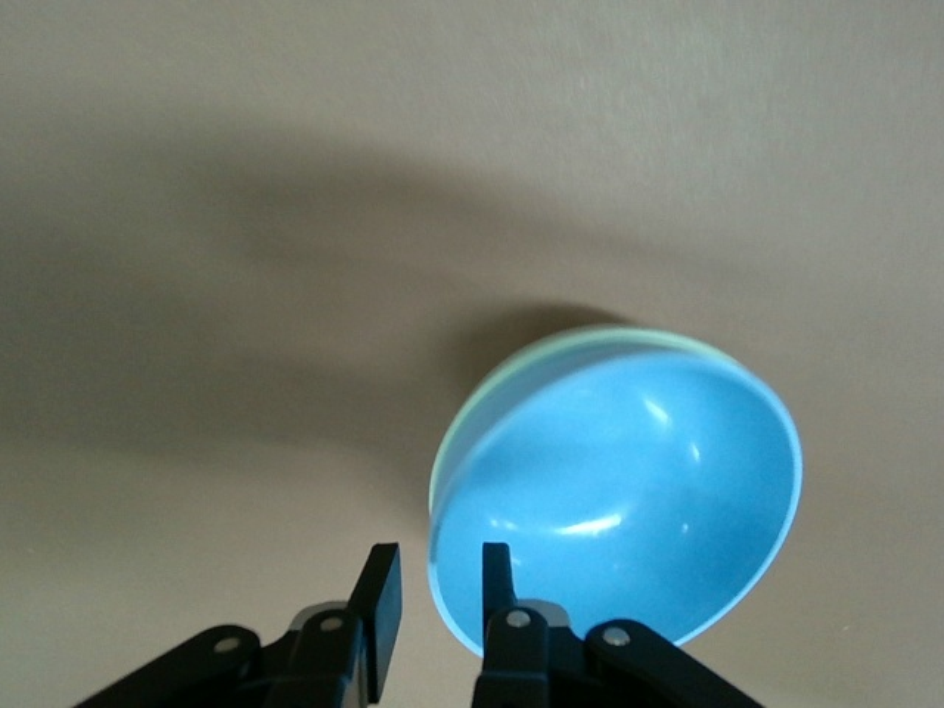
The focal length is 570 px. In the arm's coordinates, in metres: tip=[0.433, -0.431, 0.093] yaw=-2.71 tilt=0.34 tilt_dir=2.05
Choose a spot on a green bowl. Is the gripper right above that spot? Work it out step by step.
Green bowl: pixel (471, 419)
Going straight down, the gripper lands at: (443, 522)
Error right in the image ≈ 0.010 m
Error up in the image ≈ 0.019 m
Image right, in the arm's axes = (cos(yaw), sin(yaw)) = (cos(-2.71), sin(-2.71)) = (-0.908, -0.418)
Image up, in the arm's axes = (-sin(yaw), cos(yaw)) = (0.418, -0.908)
Move = error right × image right + error up × image up = 0.010 × (-0.908, -0.418) + 0.019 × (0.418, -0.908) = (-0.001, -0.021) m
Target = tip + move = (0.433, -0.431) + (-0.001, -0.021) = (0.432, -0.452) m
Distance to move = √((-0.001)² + (-0.021)²) = 0.021 m
Lined up (within 0.02 m)? 0.021 ≥ 0.02, so no
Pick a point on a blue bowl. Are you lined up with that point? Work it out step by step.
Blue bowl: pixel (620, 496)
Going straight down, the gripper lands at: (443, 522)
Error right in the image ≈ 0.075 m
Error up in the image ≈ -0.036 m, ignoring height (the point only appears above the landing spot because of the viewpoint)
Image right, in the arm's axes = (cos(yaw), sin(yaw)) = (cos(-2.71), sin(-2.71)) = (-0.908, -0.418)
Image up, in the arm's axes = (-sin(yaw), cos(yaw)) = (0.418, -0.908)
Move = error right × image right + error up × image up = 0.075 × (-0.908, -0.418) + (-0.036) × (0.418, -0.908) = (-0.083, 0.001) m
Target = tip + move = (0.433, -0.431) + (-0.083, 0.001) = (0.350, -0.430) m
Distance to move = √((-0.083)² + 0.001²) = 0.083 m
Lined up (within 0.02 m)? 0.083 ≥ 0.02, so no
